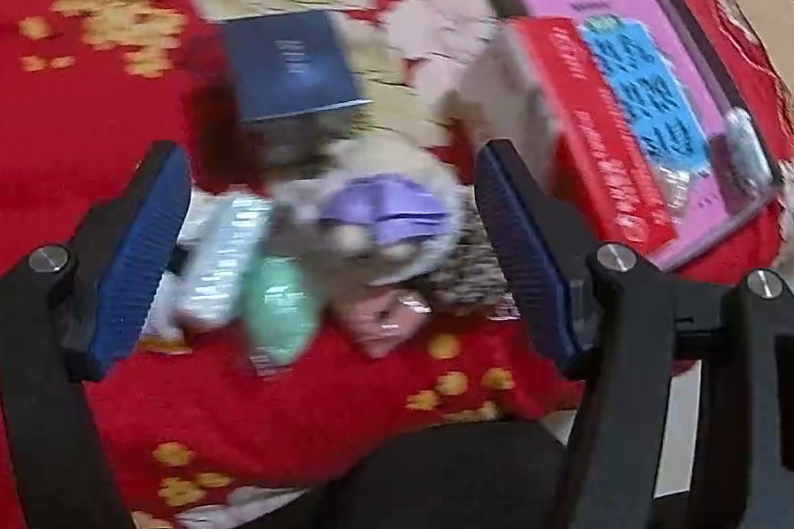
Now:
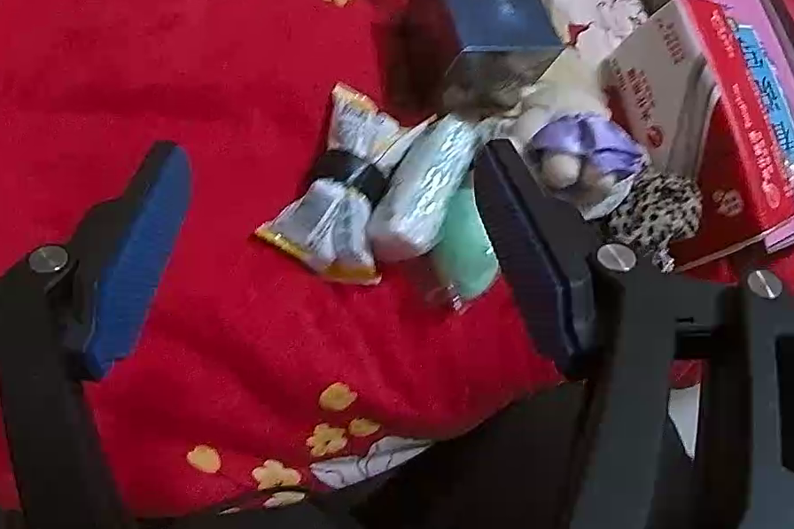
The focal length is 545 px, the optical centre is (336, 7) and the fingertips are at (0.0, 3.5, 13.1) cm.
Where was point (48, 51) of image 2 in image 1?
out of view
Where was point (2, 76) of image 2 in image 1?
out of view
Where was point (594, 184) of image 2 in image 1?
[377, 255]
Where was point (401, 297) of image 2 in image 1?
[221, 363]
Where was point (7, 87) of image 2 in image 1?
out of view
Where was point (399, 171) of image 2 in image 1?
[197, 247]
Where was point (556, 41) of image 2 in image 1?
[359, 94]
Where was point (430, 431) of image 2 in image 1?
[284, 481]
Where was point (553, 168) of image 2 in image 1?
[334, 240]
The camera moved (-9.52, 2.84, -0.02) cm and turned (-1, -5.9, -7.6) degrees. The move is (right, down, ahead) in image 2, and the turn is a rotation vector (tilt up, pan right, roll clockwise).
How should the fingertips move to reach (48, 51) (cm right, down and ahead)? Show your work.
In image 1: out of view, so can't triangulate
Depth by eye ~ 28.1 cm
Right of the camera ~ -16.6 cm
Down from the camera ~ 2.5 cm
From the fingertips = (right, down, depth) - fingertips = (-16.6, 2.5, 28.1) - (0.0, 3.5, 13.1) = (-16.6, -1.0, 15.0) cm
Between the fingers? no
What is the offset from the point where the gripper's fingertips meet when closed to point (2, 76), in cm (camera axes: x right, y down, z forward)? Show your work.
In image 1: out of view, so can't triangulate
Depth by eye ~ 26.2 cm
Right of the camera ~ -18.7 cm
Down from the camera ~ 3.8 cm
From the fingertips = (right, down, depth) - fingertips = (-18.7, 3.8, 26.2) - (0.0, 3.5, 13.1) = (-18.7, 0.3, 13.1) cm
Between the fingers? no
